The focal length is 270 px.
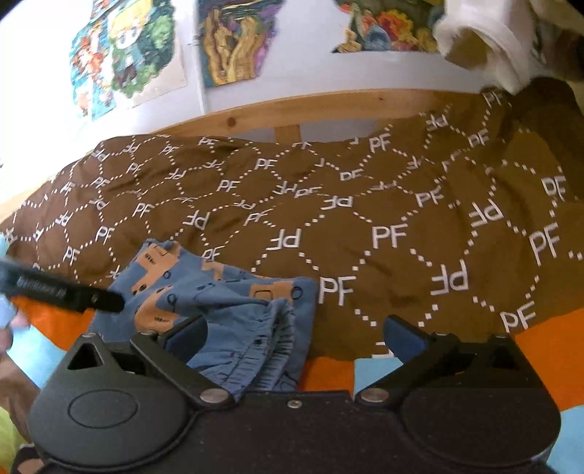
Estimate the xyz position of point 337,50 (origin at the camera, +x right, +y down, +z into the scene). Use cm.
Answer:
(8.2, -39.4, 42.6)

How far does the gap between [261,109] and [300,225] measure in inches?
12.24

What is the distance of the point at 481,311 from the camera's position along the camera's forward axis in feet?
0.549

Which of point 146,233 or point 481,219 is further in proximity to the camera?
point 146,233

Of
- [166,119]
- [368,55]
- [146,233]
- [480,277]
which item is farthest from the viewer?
[166,119]

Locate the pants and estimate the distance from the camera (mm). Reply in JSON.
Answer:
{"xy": [218, 302], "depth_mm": 195}

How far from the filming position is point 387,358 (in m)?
0.172

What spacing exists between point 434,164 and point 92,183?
1.814ft

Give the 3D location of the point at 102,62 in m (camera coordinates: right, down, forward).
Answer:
(-0.579, -0.564, 0.508)

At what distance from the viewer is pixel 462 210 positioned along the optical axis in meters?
0.213

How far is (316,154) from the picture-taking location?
0.430 meters

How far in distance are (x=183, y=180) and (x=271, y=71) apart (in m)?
0.293

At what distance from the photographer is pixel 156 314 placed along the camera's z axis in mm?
193

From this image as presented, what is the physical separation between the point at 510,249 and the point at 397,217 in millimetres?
113

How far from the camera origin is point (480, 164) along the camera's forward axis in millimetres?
231

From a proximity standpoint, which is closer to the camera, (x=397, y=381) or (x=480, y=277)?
(x=397, y=381)

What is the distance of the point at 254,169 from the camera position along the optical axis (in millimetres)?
436

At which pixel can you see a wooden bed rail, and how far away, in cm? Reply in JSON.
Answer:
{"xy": [310, 106], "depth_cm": 44.1}

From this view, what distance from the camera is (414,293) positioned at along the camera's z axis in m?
0.200
